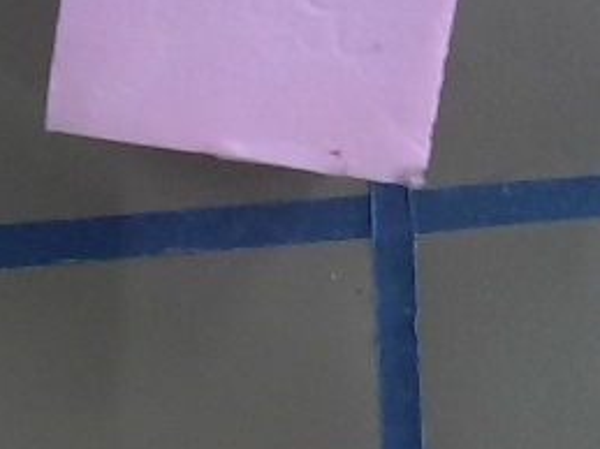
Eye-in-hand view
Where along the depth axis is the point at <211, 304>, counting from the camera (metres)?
0.243 m.

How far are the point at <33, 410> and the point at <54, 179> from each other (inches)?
2.1 in.

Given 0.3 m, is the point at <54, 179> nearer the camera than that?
Yes.

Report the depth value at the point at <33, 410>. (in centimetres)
23.9 cm.

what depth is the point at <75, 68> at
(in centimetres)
17.4 cm.

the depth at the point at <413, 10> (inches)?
7.1 in.

